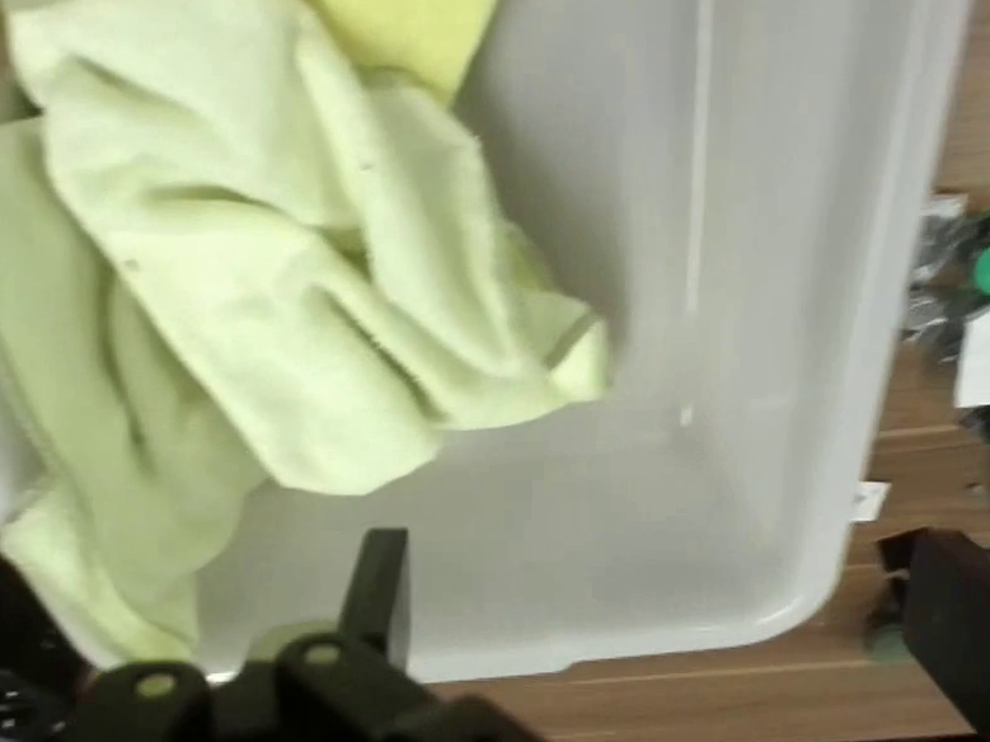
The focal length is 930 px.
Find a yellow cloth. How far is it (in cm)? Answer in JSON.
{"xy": [407, 18], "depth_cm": 25.4}
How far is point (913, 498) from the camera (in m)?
0.817
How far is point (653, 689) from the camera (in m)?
0.987
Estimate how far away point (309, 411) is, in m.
0.305
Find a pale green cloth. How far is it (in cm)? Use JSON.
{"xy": [243, 268], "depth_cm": 27.2}
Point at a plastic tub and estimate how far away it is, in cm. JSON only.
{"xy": [705, 109], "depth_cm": 30.2}
